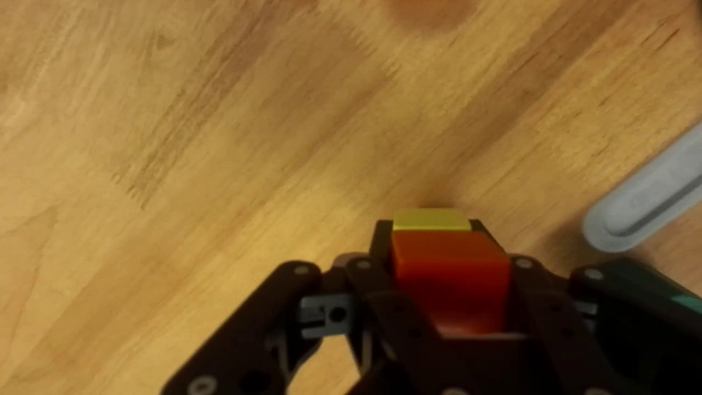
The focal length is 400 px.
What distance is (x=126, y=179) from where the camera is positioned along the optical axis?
7.80 inches

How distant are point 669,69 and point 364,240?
0.15 m

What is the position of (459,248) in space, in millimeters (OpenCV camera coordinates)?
(35, 16, 133)

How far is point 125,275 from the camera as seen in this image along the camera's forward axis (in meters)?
0.21

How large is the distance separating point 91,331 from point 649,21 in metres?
0.30

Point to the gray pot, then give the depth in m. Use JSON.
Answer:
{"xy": [647, 192], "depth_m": 0.175}

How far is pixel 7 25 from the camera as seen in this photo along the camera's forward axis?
187 millimetres

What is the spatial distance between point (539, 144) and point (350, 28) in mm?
96

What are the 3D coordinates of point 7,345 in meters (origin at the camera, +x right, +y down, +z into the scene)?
(-0.196, 0.083, 0.228)

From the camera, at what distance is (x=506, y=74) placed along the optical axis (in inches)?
6.70

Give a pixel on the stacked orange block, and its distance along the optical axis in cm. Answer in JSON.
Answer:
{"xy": [451, 275], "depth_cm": 12.4}

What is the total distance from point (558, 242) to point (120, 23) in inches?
8.74

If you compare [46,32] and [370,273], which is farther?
[46,32]

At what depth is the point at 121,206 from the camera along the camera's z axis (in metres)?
0.20

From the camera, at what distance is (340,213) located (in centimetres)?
19.1

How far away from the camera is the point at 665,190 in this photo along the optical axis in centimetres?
17.4

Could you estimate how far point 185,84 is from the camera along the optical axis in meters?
0.18

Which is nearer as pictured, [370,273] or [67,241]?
[370,273]

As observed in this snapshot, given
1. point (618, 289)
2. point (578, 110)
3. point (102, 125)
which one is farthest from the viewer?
point (102, 125)
